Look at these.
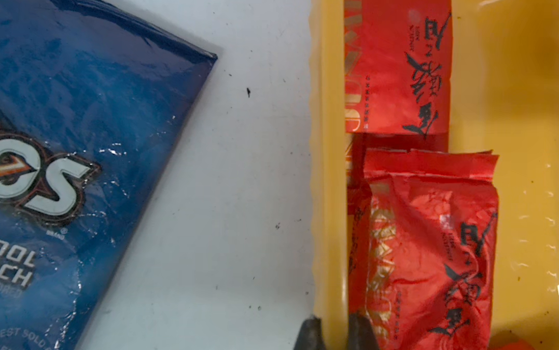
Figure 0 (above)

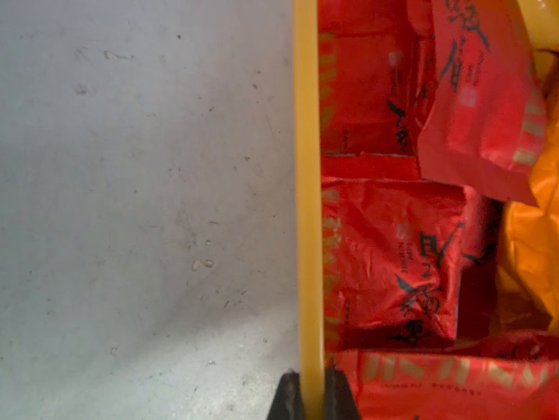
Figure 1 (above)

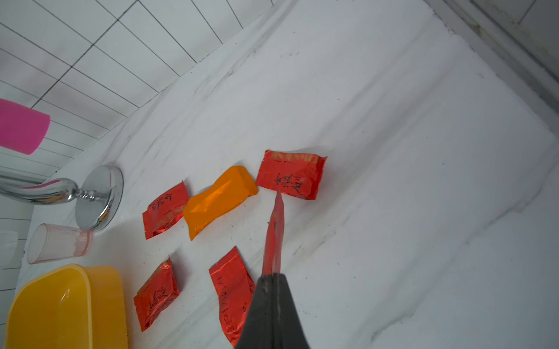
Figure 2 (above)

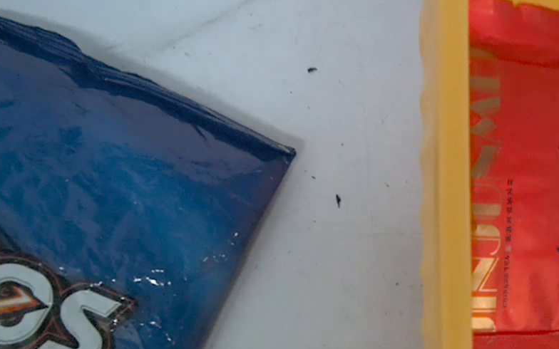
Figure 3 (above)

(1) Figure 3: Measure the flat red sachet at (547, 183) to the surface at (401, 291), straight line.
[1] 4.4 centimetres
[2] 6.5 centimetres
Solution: 2
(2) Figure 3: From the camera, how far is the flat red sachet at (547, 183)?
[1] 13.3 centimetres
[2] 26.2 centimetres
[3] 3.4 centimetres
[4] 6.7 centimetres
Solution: 1
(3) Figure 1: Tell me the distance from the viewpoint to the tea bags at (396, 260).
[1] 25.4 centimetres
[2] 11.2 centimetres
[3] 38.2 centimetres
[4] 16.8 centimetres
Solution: 2
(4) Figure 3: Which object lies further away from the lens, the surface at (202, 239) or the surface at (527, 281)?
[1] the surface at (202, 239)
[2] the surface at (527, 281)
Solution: 1
